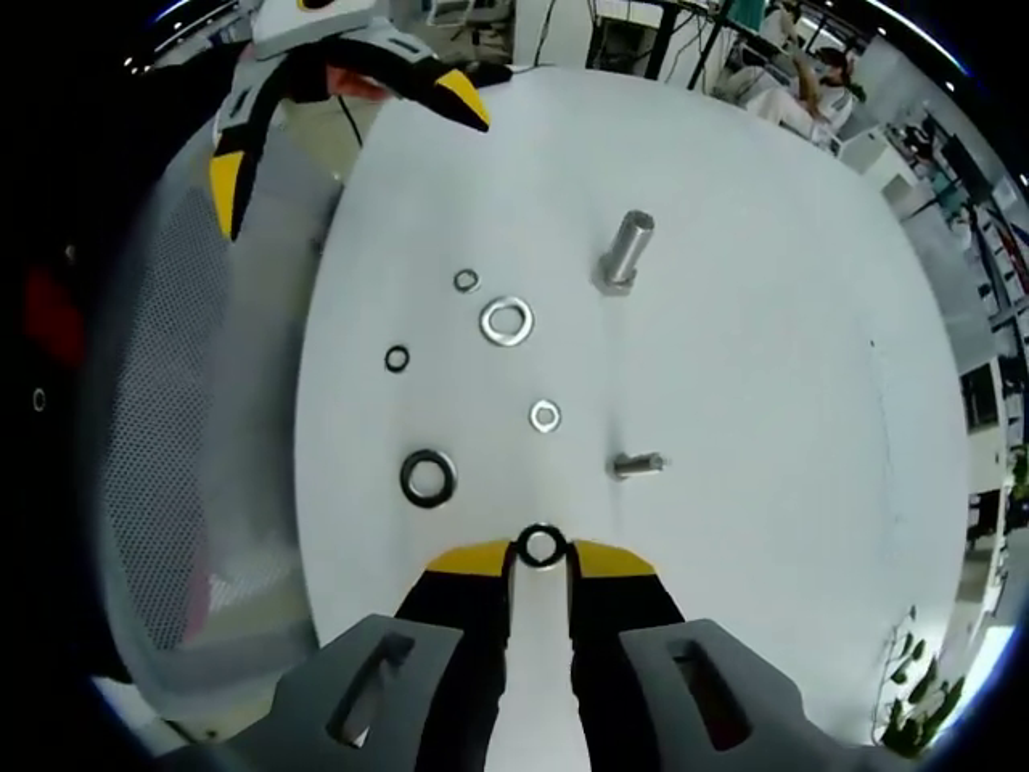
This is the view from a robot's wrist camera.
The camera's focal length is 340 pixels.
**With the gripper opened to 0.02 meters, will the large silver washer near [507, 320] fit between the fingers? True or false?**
false

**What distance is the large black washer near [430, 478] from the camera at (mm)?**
The camera is 197 millimeters from the large black washer near [430, 478].

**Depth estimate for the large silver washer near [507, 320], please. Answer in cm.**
The large silver washer near [507, 320] sits about 22.5 centimeters away.

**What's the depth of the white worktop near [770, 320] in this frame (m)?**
I'd estimate 0.241 meters.

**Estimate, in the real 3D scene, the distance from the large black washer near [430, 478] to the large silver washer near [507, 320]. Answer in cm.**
About 11.3 centimeters, straight-line.

